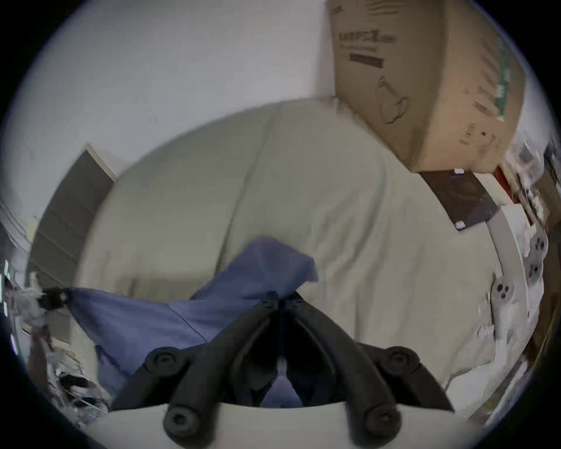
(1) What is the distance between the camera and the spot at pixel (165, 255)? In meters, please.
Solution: It's 0.284 meters away.
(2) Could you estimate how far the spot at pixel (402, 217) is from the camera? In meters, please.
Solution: It's about 0.235 meters away.
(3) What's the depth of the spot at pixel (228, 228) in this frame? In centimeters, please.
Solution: About 28.7 centimeters from the camera.
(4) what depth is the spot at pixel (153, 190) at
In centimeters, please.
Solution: About 43.3 centimeters from the camera.
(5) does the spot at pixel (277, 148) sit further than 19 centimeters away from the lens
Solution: Yes.
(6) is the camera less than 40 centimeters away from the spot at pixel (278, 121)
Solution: No.
